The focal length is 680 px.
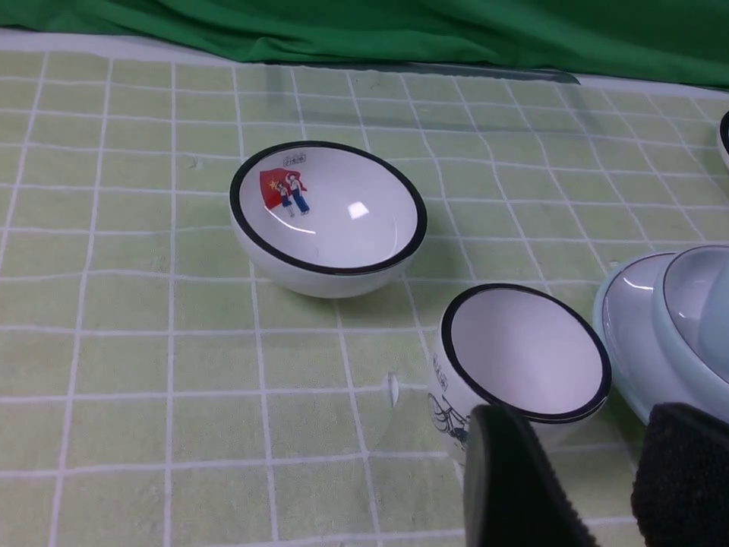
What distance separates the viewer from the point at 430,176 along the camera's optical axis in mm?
499

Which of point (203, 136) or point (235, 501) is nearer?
point (235, 501)

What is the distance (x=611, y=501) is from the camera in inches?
13.78

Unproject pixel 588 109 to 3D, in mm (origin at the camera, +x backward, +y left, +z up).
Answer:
(-605, -191, 141)

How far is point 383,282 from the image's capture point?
14.59 inches

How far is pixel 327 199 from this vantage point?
0.429 meters

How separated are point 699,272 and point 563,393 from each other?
0.158 m

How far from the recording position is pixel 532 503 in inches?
3.54

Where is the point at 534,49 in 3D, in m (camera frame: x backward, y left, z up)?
(-0.627, -0.151, 0.199)

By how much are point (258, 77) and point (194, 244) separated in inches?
7.53

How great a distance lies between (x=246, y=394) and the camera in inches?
13.71

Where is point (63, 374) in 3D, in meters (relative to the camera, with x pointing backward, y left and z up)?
(-0.334, 0.150, -0.051)

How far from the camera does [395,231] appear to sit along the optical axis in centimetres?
39.9

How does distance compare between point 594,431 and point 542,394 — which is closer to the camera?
point 542,394

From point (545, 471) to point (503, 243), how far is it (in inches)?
14.86

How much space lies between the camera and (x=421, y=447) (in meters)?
0.349

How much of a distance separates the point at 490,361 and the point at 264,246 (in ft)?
0.412

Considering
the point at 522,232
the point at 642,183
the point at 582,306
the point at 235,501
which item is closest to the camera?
the point at 235,501

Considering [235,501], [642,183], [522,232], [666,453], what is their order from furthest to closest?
[642,183], [522,232], [235,501], [666,453]

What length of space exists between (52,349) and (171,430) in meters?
0.077

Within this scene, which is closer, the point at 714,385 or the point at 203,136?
the point at 714,385

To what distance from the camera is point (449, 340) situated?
0.990ft
